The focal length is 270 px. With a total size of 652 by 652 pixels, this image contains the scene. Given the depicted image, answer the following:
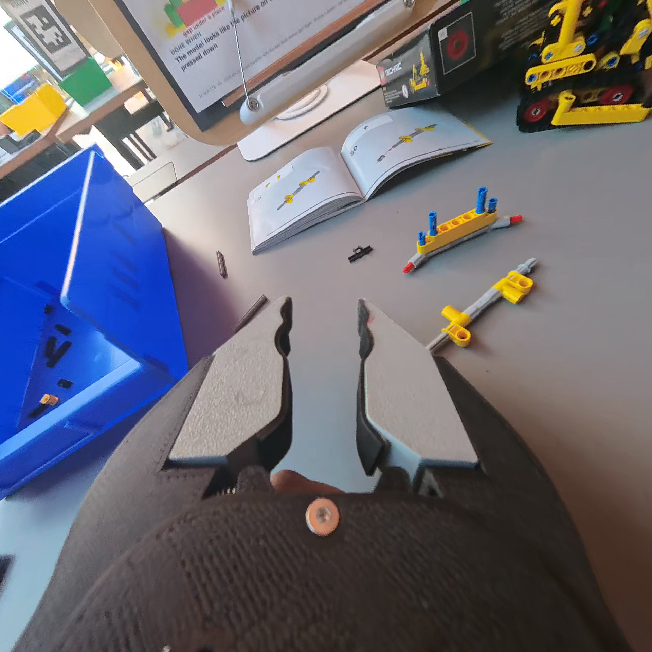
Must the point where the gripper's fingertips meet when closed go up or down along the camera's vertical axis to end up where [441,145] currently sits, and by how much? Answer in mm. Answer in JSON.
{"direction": "up", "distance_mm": 145}

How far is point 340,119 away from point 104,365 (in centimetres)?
39.5

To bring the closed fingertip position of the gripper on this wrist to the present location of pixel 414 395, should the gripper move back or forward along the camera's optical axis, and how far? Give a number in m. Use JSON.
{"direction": "back", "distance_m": 0.073}

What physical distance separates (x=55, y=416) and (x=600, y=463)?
0.966 feet

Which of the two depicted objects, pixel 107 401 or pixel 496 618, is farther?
pixel 107 401

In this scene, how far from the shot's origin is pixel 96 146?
29.9cm

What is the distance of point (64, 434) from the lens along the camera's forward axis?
181 mm

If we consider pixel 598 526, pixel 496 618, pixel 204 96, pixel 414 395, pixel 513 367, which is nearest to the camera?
pixel 496 618

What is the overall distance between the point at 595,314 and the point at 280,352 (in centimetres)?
16.7

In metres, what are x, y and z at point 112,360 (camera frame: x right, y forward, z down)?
(-0.206, 0.264, 0.033)

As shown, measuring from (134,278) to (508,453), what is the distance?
258mm

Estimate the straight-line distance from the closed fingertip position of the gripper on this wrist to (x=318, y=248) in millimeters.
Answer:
109

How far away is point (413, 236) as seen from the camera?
0.215 m

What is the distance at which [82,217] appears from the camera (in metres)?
0.189

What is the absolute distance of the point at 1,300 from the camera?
32.0 centimetres

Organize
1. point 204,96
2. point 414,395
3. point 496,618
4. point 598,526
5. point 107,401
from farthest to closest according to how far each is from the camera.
point 204,96 > point 107,401 > point 598,526 > point 414,395 > point 496,618

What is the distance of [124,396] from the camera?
18.0 centimetres

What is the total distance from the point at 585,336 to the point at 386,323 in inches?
4.53

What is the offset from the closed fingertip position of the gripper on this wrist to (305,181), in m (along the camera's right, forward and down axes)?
(-0.021, 0.125, -0.131)

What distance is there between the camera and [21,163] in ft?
3.954

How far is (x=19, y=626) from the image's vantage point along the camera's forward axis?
0.169 metres

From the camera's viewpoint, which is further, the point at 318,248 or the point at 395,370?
the point at 318,248

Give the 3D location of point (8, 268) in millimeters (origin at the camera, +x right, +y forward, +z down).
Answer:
(-387, 334, -71)

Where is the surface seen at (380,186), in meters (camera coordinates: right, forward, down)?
(0.052, 0.259, -0.132)

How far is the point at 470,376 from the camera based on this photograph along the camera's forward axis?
5.97 inches

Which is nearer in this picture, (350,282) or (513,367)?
(513,367)

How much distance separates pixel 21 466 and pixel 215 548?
9.41 inches
